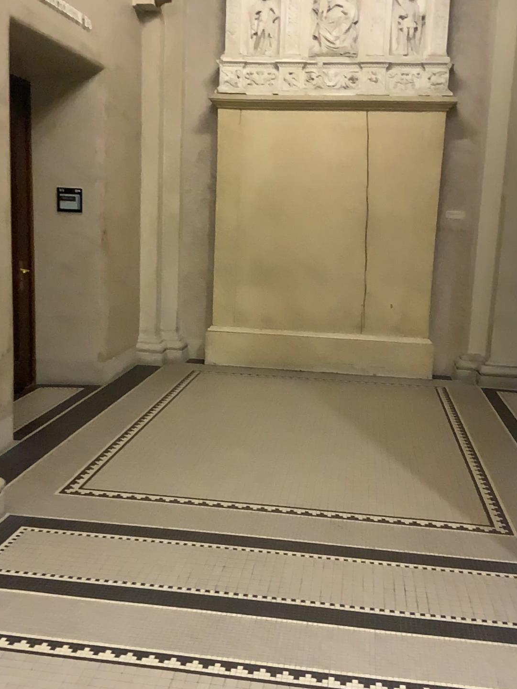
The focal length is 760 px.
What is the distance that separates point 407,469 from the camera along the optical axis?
15.7ft

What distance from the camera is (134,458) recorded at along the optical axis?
4.80m

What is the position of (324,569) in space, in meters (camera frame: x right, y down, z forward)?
(0.30, 1.01, 3.45)

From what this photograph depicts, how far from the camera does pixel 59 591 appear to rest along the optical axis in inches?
124

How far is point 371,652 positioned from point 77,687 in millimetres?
1038

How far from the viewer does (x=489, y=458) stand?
4991mm

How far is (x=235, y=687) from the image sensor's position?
2.56 meters

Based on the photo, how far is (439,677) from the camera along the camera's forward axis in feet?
8.70

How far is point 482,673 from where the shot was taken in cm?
269

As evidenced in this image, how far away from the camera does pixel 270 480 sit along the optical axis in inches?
180

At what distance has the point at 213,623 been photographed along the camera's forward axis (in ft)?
9.74

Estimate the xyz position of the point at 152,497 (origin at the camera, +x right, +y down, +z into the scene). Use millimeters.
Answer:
(-581, 841, 4214)

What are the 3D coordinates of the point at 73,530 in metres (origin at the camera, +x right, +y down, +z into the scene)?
(-0.90, 0.90, 3.75)
